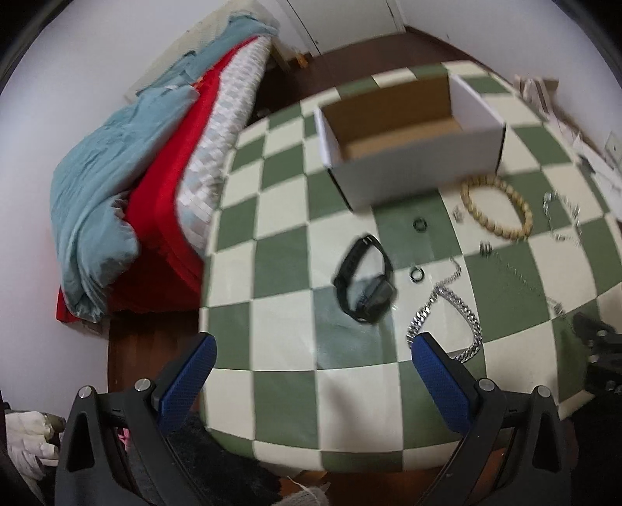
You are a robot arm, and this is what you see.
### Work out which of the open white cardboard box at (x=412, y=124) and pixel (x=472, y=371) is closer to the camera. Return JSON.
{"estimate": "pixel (x=472, y=371)"}

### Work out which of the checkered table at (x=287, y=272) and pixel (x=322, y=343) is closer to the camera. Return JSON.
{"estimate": "pixel (x=322, y=343)"}

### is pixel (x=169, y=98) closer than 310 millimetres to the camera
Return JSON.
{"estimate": false}

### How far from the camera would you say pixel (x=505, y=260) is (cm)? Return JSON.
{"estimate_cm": 16.3}

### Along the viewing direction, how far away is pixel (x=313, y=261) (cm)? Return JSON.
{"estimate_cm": 24.8}

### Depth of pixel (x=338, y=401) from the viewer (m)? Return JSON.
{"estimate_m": 0.184}

